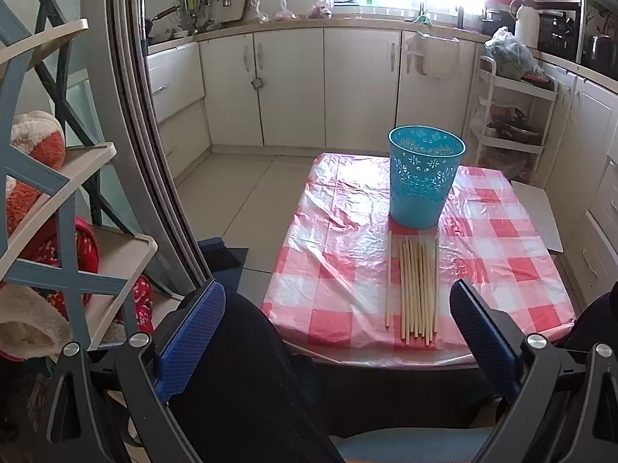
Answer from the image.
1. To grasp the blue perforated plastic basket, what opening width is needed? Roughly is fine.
12cm
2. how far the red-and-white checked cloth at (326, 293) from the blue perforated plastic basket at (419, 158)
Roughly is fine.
26cm
